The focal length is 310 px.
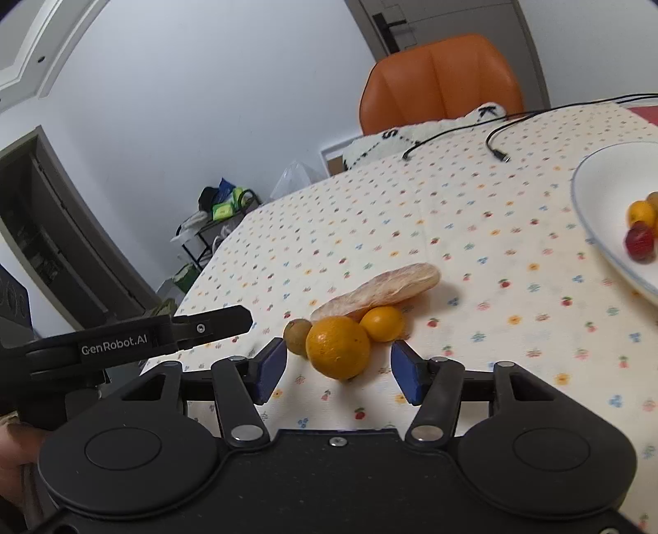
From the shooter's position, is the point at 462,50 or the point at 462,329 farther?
the point at 462,50

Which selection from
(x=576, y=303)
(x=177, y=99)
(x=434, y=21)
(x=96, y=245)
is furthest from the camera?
(x=96, y=245)

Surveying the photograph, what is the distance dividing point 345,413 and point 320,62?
1665 mm

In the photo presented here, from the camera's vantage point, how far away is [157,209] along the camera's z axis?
205.3 cm

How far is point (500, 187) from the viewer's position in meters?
0.268

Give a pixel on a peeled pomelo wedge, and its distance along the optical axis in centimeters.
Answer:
(378, 292), 19.3 centimeters

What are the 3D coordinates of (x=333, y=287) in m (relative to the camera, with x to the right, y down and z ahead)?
(-0.005, 0.014, 0.267)

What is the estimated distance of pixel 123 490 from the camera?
0.105 ft

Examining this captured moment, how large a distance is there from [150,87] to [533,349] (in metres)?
2.235

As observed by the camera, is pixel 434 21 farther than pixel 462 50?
Yes

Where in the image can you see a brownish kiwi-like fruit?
(298, 331)

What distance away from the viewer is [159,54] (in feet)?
4.265

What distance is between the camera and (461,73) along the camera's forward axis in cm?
64.9

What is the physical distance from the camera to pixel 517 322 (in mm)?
159

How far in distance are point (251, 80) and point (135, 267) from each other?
189.0 centimetres

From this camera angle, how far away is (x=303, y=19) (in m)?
1.180

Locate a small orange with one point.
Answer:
(383, 323)

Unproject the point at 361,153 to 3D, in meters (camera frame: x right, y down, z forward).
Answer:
(0.062, -0.329, 0.806)

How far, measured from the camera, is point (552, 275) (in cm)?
16.8

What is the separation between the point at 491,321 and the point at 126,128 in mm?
2414
